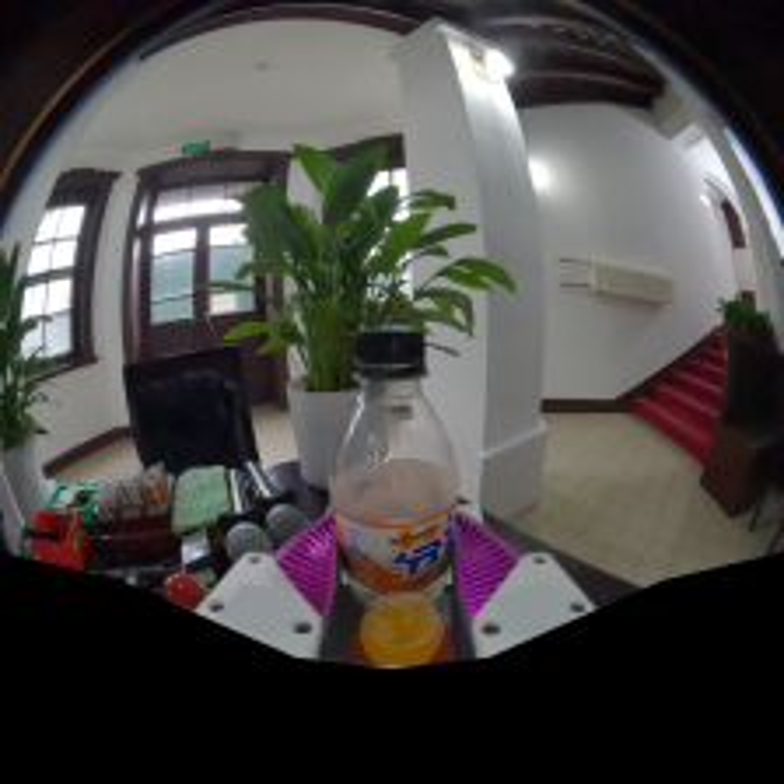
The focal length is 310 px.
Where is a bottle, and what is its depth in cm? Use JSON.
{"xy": [393, 477], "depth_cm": 10.2}
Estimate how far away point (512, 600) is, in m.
0.068
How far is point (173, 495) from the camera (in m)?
0.304
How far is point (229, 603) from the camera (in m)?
0.062
